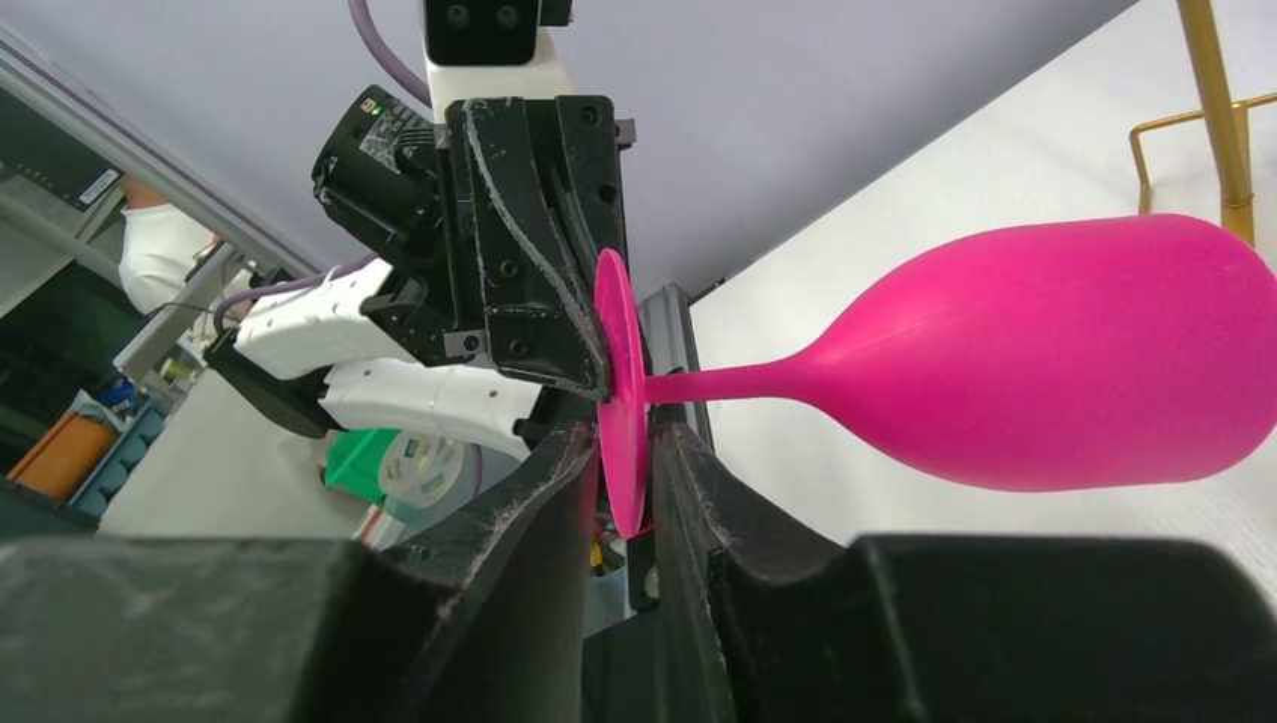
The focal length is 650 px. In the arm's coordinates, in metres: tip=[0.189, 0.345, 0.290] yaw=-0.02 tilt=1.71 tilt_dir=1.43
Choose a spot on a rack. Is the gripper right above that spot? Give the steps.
Rack: pixel (1217, 106)
Spot straight below the gripper: below the image
Offset right in the image ≈ 0.218 m
Offset up in the image ≈ 0.201 m
Image right, in the arm's axes = (cos(yaw), sin(yaw)) = (cos(-0.02), sin(-0.02)) = (1.000, -0.020)
Image up, in the arm's axes = (-sin(yaw), cos(yaw)) = (0.020, 1.000)
Move = offset right * image right + offset up * image up = 0.218 * (1.000, -0.020) + 0.201 * (0.020, 1.000) = (0.222, 0.197) m
New position = tip + move = (0.189, 0.345) + (0.222, 0.197) = (0.411, 0.542) m
Distance to move = sqrt(0.222^2 + 0.197^2) = 0.297 m
Lined up (within 0.02 m)? 0.297 >= 0.02, so no
